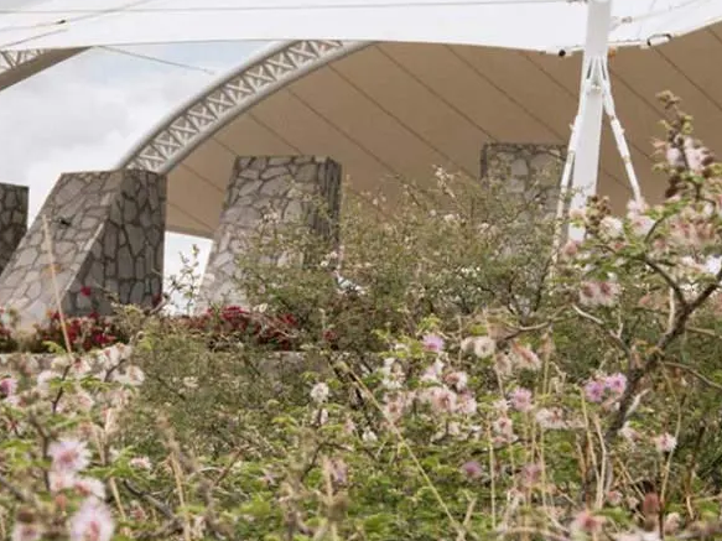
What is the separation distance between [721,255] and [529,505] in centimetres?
74

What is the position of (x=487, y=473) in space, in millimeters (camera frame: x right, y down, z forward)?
(218, 350, 2808)

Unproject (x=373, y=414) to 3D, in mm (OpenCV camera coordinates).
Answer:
(30, 366, 4134)

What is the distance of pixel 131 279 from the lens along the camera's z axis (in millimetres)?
16789

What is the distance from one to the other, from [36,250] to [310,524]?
14.0 m

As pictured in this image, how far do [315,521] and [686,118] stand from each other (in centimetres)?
95

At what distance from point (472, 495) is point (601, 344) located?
1762 millimetres

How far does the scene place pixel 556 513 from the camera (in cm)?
211

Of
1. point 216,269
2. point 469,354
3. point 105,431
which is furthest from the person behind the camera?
point 216,269

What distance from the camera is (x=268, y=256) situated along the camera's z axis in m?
6.72

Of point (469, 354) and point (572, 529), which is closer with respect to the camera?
point (572, 529)

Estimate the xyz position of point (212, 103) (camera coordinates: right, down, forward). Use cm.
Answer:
(-192, -216, 2043)

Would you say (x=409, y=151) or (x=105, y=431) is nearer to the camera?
(x=105, y=431)

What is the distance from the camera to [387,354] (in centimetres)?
339

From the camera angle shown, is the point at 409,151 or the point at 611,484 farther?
the point at 409,151

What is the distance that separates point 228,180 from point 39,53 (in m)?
7.04

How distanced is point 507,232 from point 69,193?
11.0m

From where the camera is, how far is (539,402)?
2.79 m

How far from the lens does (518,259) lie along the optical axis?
6314mm

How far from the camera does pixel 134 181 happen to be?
667 inches

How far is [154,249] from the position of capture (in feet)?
56.6

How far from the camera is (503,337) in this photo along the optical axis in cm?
293

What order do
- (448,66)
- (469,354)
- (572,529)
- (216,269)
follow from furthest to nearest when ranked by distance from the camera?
(448,66), (216,269), (469,354), (572,529)
